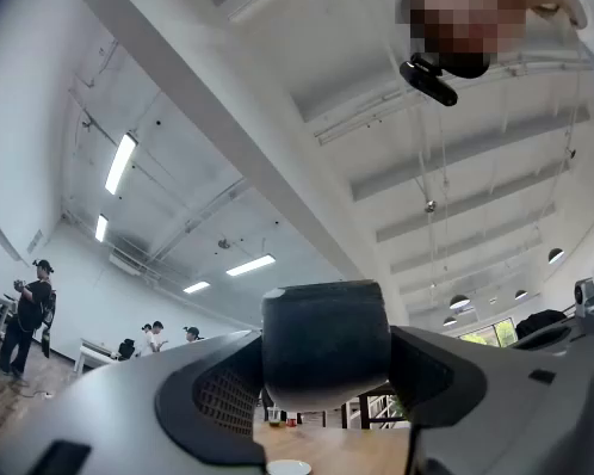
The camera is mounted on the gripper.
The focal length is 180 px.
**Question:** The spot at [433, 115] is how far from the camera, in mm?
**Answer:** around 1778 mm

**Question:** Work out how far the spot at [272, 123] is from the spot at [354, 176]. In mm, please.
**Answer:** around 1897 mm

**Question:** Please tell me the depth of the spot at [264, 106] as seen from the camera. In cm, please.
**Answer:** around 130 cm

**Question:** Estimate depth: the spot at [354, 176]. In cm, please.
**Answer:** around 282 cm

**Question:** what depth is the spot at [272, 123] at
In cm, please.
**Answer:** around 132 cm

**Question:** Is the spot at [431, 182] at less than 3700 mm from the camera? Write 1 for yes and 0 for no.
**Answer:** 1

